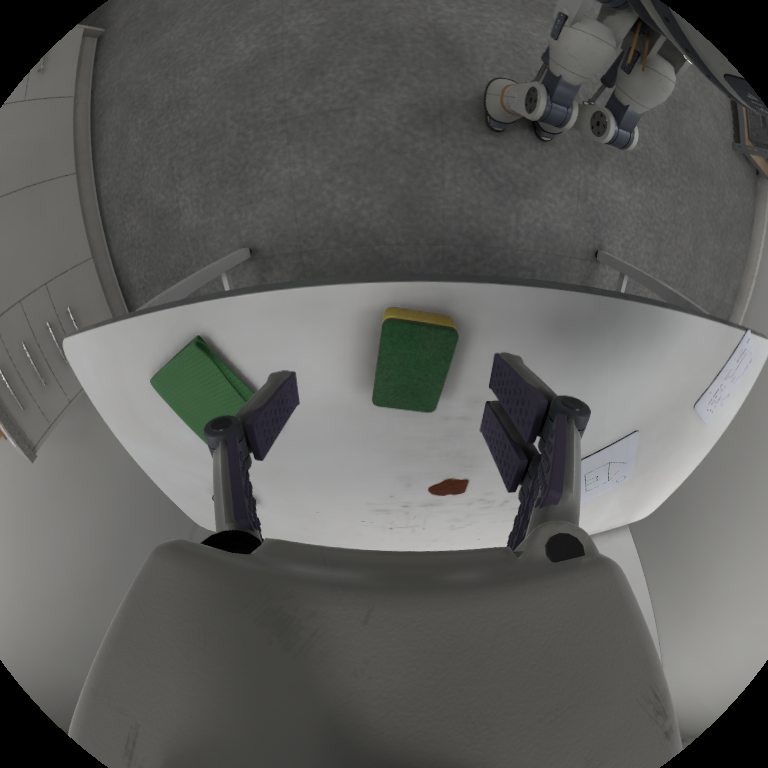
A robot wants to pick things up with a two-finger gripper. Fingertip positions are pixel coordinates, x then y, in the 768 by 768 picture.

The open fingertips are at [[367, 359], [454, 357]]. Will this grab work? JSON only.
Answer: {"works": true}

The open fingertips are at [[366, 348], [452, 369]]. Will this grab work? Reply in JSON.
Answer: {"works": true}

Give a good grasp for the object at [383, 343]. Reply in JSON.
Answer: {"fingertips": [[367, 351], [454, 362]]}

